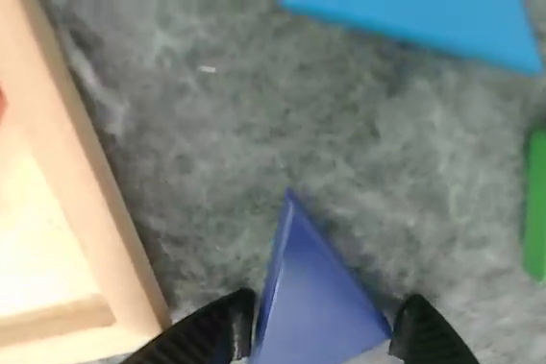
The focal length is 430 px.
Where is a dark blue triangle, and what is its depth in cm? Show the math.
Position in the image: (310, 307)
Endpoints: (261, 298), (390, 328)
Apparent size = √((390 - 261)² + (328 - 298)²) = 132 px
True size ≈ 3.5 cm
Depth = focal length × true size / apparent size = 430 × 3.5 / 132 = 11.4 cm
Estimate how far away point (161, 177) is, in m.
0.095
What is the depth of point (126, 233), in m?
0.093
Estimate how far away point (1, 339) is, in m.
0.106
